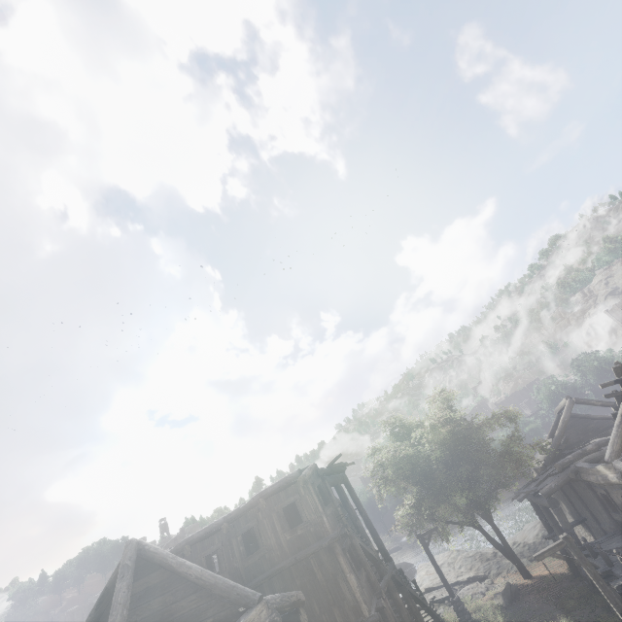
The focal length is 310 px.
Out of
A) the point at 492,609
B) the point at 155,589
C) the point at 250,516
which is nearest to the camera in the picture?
the point at 155,589

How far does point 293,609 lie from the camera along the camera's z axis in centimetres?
1074

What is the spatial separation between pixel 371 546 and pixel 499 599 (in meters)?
11.0

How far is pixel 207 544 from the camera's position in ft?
49.0

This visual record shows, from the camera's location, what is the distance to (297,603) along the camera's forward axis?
1052cm

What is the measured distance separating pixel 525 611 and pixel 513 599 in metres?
2.03

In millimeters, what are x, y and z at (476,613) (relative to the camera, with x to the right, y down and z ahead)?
(10282, 18784, 19297)

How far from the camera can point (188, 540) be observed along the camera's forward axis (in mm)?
15211

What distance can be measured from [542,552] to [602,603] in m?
8.62

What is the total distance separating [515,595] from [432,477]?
302 inches

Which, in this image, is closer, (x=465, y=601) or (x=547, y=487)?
(x=547, y=487)

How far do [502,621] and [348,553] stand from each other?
35.4 feet

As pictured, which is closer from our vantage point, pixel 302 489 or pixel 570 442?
pixel 302 489

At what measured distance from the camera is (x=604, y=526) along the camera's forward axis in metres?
17.0

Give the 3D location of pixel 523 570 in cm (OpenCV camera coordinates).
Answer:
(1461, 1781, 2139)

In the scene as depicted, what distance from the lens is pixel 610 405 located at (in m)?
21.6

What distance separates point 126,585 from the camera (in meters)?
9.35

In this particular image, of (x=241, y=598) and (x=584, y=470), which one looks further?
(x=584, y=470)

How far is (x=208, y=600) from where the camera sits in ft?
31.4

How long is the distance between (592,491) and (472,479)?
9.33 metres

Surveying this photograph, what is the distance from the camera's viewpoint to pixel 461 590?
23406mm

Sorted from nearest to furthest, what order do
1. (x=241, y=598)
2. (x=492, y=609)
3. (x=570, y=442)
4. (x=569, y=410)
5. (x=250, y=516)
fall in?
(x=241, y=598) → (x=250, y=516) → (x=492, y=609) → (x=569, y=410) → (x=570, y=442)

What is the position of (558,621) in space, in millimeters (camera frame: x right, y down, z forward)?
(12452, 15632, 15656)
